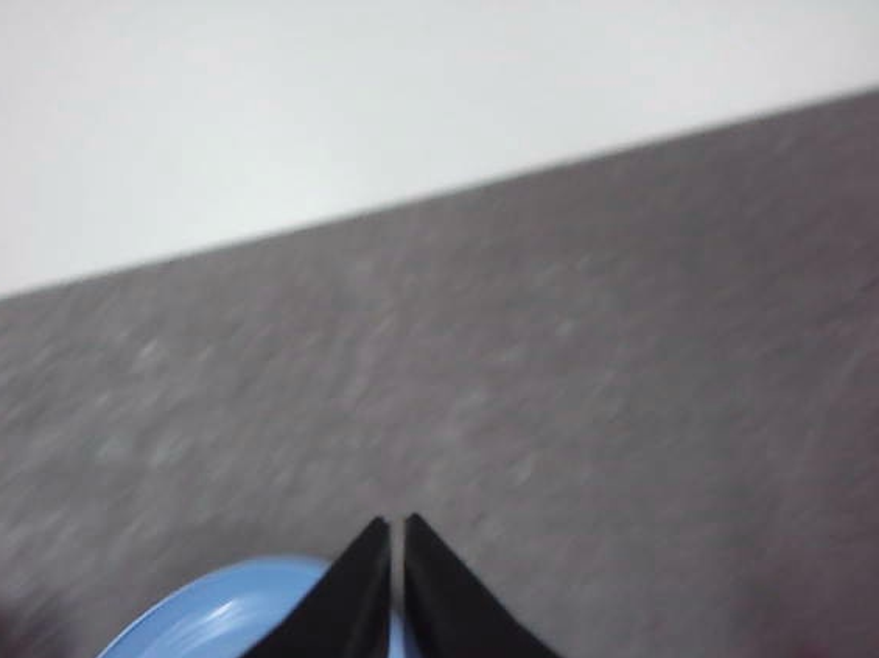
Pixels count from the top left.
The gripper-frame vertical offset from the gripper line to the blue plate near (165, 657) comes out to 21.3 cm down.
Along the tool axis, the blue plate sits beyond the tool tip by 19.9 cm.
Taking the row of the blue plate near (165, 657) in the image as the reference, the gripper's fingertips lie above it.
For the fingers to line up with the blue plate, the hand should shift 12.5 cm to the left.
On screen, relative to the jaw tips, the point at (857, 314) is higher.
